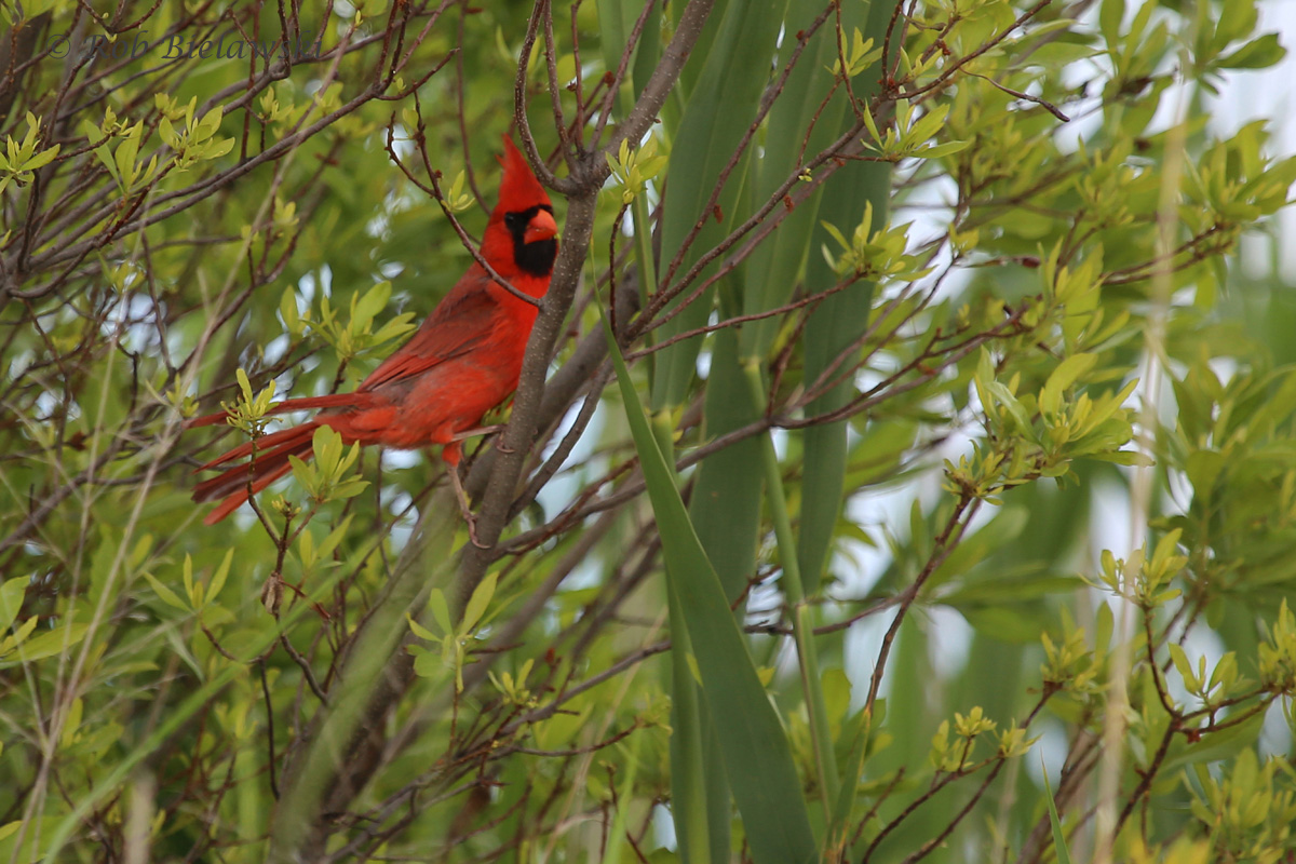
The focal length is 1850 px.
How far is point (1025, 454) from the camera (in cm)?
65.8
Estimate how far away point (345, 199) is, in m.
0.880
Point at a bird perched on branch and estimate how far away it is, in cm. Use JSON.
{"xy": [428, 362], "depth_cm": 85.2}
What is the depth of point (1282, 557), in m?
0.767
